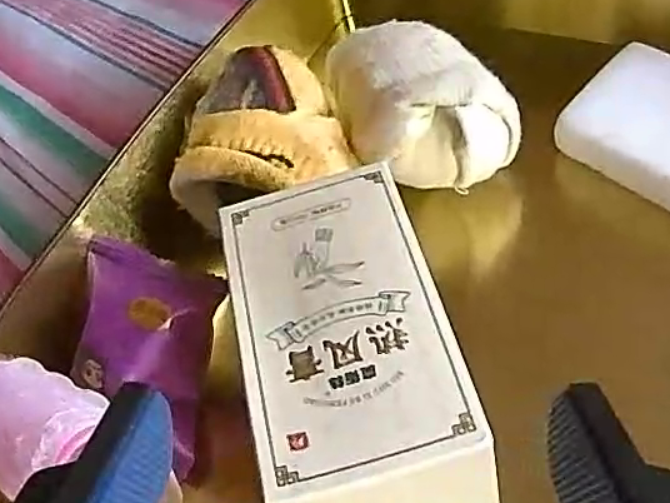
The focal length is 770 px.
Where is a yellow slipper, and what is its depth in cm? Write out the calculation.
Location: (250, 128)
Edges: (171, 169), (327, 92)
Apparent size = √((327 - 171)² + (169 - 92)²) = 174 px
Physical size ≈ 6.1 cm
Depth = focal length × physical size / apparent size = 770 × 6.1 / 174 = 27.0 cm
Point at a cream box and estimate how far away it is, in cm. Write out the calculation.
Location: (356, 379)
Edges: (248, 404), (454, 336)
Apparent size = √((454 - 248)² + (404 - 336)²) = 217 px
Physical size ≈ 5.1 cm
Depth = focal length × physical size / apparent size = 770 × 5.1 / 217 = 18.1 cm
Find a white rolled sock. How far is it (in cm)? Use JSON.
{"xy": [424, 104], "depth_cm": 25.6}
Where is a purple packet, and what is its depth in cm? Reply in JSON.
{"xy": [136, 329], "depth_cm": 21.4}
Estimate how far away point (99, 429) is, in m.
0.101
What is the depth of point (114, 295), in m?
0.221
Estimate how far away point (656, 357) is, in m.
0.223
